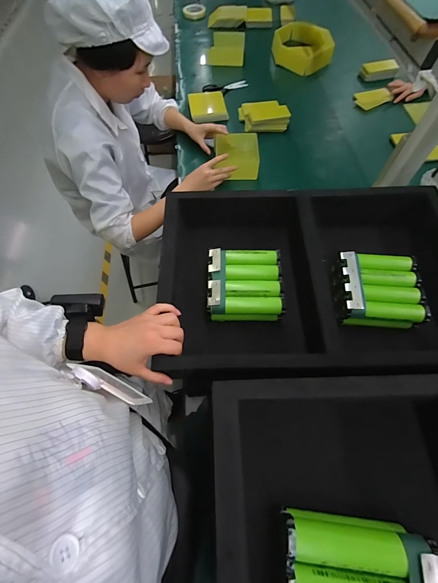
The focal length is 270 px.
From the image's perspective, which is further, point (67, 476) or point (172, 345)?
point (172, 345)

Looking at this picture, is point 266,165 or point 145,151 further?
point 145,151

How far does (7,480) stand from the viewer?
17.0 cm

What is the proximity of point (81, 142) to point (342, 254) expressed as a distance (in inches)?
27.46

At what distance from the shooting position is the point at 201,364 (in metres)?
0.412

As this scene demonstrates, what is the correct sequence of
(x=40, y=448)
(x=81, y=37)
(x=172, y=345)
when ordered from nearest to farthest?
(x=40, y=448)
(x=172, y=345)
(x=81, y=37)

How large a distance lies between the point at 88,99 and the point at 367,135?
986mm

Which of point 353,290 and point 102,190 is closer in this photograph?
point 353,290

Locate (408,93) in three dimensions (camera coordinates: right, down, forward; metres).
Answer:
(0.758, -0.792, 1.089)

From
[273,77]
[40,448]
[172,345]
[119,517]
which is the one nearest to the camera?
[40,448]

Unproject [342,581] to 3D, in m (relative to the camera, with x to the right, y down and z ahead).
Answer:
(0.112, 0.265, 0.248)

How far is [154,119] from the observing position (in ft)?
3.511

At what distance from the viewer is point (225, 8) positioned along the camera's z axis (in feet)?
4.949

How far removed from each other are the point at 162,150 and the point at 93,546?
7.227 ft

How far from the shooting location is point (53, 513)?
0.180m

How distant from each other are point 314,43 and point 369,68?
1.077 ft

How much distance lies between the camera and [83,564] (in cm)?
17.8

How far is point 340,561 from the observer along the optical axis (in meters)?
0.255

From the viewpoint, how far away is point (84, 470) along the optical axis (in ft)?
0.672

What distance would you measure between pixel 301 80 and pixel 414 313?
1.217 m

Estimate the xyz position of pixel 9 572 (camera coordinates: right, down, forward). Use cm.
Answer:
(-10.9, 14.6, 14.1)

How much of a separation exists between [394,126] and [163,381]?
125.3 cm

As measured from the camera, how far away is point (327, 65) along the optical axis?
1.246m
